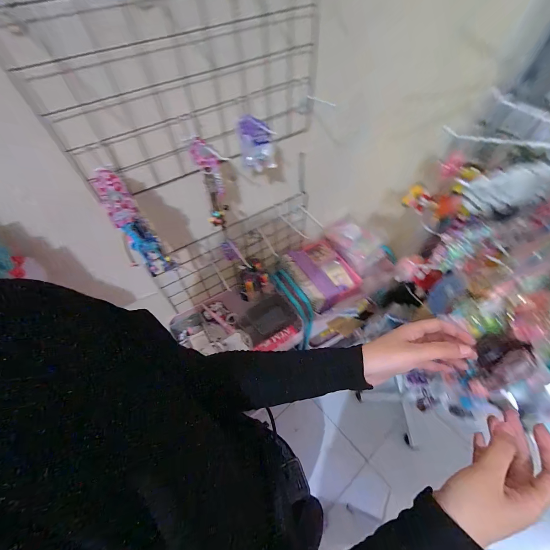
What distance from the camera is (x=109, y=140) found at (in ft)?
1.52

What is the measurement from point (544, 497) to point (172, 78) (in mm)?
709

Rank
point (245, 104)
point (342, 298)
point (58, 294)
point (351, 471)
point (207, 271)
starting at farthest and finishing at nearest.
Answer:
point (351, 471), point (342, 298), point (207, 271), point (245, 104), point (58, 294)

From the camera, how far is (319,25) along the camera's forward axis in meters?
0.53

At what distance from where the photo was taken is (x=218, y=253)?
792 mm

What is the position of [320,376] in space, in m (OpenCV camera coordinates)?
(0.061, 0.136, 0.361)

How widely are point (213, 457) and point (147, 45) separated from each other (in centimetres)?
61.1

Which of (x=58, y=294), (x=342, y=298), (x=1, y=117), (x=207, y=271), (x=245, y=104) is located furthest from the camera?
(x=342, y=298)

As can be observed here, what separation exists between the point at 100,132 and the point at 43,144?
86mm

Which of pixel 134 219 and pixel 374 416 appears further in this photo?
pixel 374 416

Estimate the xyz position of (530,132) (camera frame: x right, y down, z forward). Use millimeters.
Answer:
(364, -203, 383)

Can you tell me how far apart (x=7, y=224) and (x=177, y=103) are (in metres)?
0.36

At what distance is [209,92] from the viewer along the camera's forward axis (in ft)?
1.67

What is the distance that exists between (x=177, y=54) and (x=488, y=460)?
667 mm

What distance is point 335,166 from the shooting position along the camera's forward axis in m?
0.76

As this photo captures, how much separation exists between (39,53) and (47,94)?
54 mm

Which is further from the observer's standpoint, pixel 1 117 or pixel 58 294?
pixel 1 117

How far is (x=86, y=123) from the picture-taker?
1.425ft

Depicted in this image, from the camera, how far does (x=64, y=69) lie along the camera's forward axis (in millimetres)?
368

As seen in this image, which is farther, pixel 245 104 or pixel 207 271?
pixel 207 271

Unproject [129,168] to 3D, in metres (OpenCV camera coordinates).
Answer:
(-0.280, -0.204, 0.517)

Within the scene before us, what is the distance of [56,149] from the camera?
438 millimetres

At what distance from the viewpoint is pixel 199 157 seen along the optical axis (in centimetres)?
51.3
